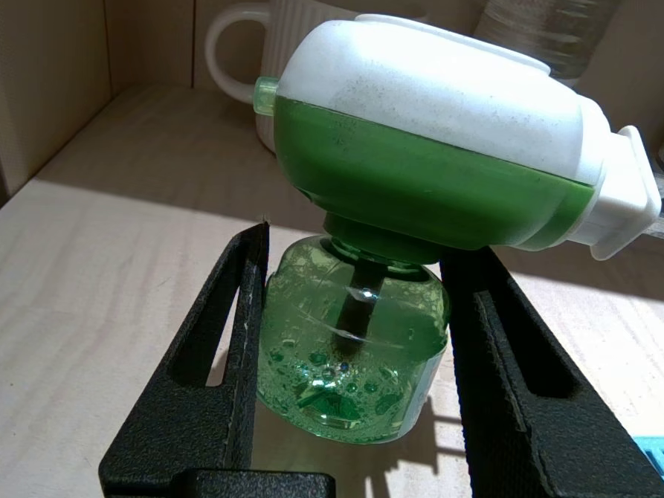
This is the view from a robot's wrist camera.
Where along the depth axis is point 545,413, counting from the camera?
about 69mm

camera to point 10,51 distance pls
about 207mm

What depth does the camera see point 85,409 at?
about 151mm

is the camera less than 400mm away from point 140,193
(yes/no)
yes

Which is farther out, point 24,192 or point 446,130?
point 24,192

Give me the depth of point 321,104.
about 79mm

